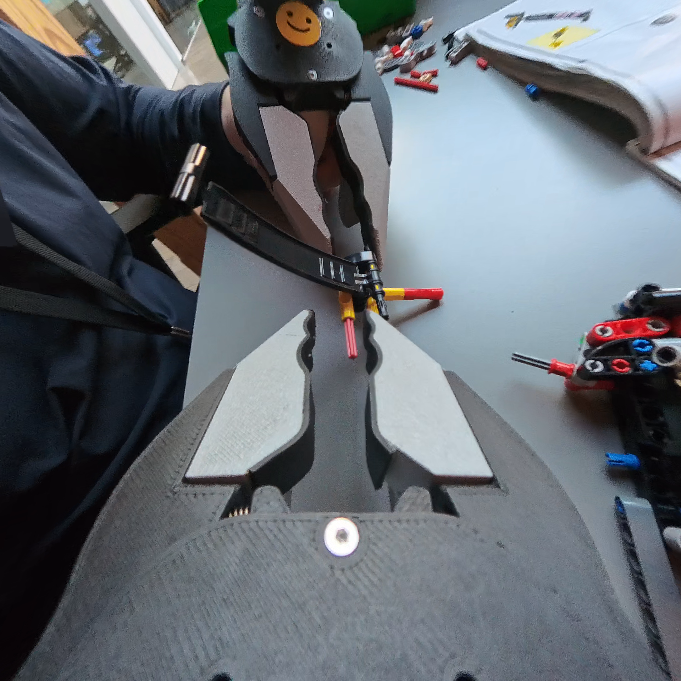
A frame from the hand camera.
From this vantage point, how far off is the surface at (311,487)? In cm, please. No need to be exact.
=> 15 cm.
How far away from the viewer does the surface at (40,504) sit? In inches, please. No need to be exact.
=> 7 in.
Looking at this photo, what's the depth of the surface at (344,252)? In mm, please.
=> 225 mm.
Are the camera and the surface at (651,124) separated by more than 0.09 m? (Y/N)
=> Y.
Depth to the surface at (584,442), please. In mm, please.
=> 123 mm.
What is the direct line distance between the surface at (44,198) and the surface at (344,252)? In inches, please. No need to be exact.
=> 9 in.
